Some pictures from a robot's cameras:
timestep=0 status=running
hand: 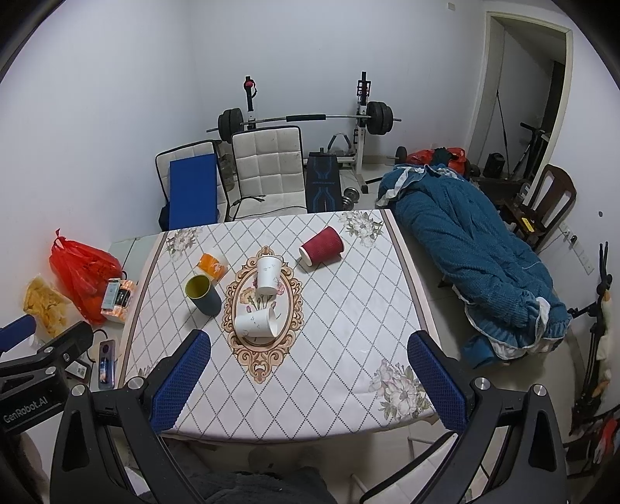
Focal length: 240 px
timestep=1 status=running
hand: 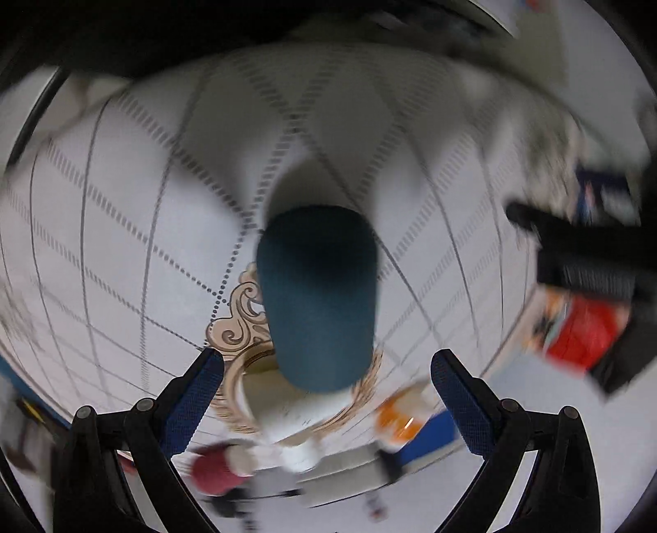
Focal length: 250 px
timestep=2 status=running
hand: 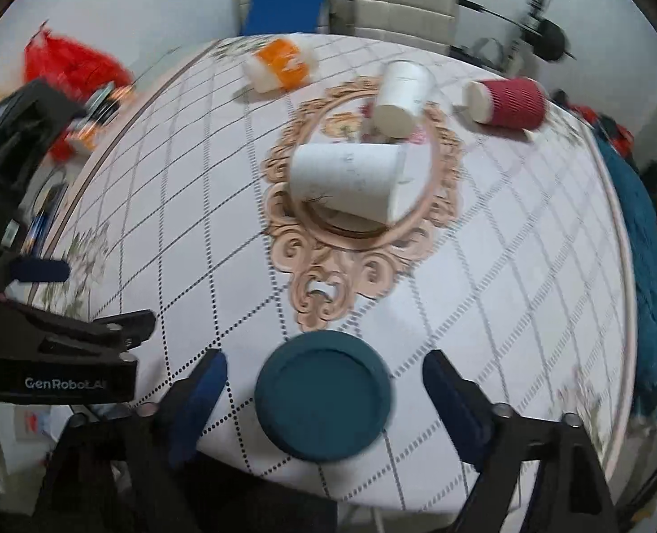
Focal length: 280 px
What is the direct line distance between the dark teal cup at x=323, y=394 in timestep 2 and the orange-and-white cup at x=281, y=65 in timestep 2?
about 37.3cm
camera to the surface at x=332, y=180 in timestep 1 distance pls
about 17.4cm
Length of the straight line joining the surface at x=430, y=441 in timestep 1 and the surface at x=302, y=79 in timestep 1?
about 124.7cm
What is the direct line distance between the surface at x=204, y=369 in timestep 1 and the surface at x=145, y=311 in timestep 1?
about 15.1cm
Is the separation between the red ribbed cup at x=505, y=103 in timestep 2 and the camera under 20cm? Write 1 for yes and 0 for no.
0
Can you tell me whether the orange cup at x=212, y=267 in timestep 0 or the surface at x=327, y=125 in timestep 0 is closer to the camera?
the orange cup at x=212, y=267 in timestep 0
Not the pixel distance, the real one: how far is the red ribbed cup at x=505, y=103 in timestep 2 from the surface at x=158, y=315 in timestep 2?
about 47.3cm
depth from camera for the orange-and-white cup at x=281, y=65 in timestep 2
about 29.1cm
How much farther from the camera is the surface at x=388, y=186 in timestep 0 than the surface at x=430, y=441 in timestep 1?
83.5cm
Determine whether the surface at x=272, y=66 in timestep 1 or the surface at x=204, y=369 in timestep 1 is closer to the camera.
the surface at x=204, y=369 in timestep 1
